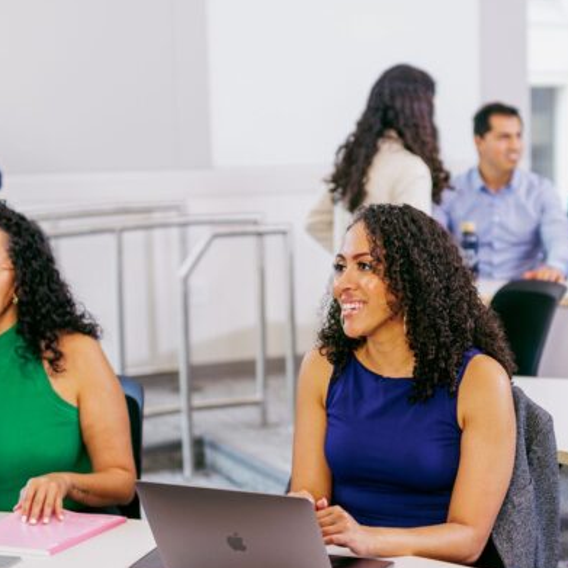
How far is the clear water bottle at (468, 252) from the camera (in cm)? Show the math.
Endpoints: (465, 219), (476, 278)
Real size ≈ 20.5 cm
Size in pixels = √((476 - 465)² + (278 - 219)²) = 60 px
Focal length ≈ 1490 px
Depth = focal length · real size / size in pixels = 1490 · 20.5 / 60 = 509.1 cm
